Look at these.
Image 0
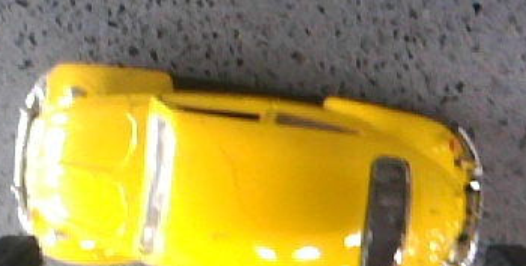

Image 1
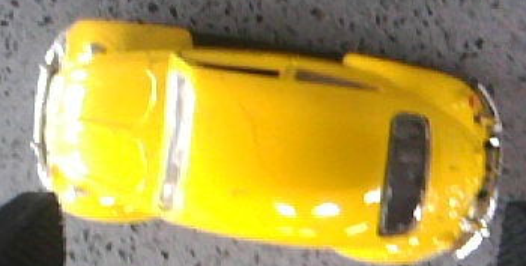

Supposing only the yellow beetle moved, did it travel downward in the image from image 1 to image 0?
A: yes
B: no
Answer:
A
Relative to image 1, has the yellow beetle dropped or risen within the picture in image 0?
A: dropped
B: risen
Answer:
A
